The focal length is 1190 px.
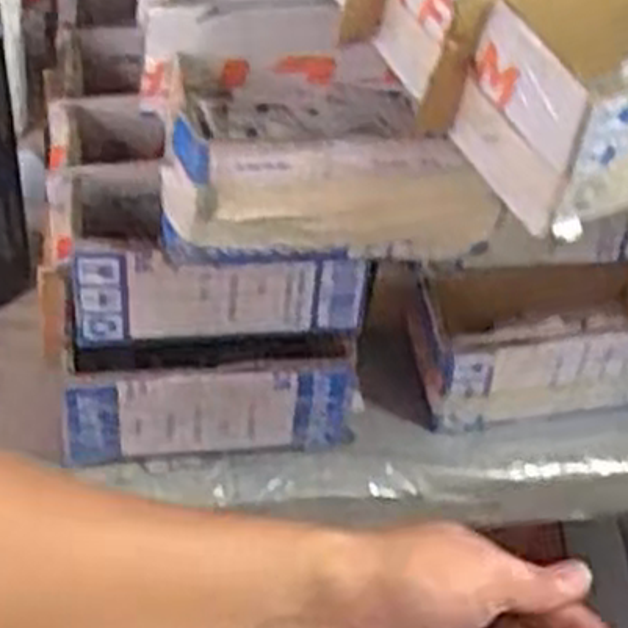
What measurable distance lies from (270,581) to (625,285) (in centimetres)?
43.1

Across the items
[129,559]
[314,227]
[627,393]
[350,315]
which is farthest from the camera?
[627,393]

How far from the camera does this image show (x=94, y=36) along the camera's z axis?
0.721 meters

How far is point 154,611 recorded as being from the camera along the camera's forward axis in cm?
45.4

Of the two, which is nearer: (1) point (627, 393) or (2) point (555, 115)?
(2) point (555, 115)

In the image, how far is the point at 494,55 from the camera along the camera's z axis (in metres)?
0.485

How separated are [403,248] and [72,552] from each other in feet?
0.778

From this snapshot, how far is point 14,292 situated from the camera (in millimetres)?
771

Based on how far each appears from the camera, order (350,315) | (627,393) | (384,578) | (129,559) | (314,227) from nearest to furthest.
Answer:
(129,559) → (384,578) → (314,227) → (350,315) → (627,393)

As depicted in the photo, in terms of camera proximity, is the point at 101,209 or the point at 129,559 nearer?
the point at 129,559

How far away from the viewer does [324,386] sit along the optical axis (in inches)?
26.26

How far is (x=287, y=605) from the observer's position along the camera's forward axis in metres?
0.488

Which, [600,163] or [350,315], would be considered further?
[350,315]

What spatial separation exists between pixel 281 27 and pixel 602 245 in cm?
23.5

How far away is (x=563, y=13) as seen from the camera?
500 mm

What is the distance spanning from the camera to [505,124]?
1.616ft

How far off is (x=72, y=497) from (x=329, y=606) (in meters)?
0.121

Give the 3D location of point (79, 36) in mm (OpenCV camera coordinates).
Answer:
(-142, -167, 706)

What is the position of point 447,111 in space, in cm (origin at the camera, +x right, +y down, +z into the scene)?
(5.9, -9.0, 52.2)

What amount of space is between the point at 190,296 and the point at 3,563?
241mm

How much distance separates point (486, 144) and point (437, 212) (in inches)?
2.53

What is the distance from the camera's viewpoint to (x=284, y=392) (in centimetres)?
65.9

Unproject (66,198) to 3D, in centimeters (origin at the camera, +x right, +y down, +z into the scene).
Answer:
(-13.3, -6.3, 64.1)
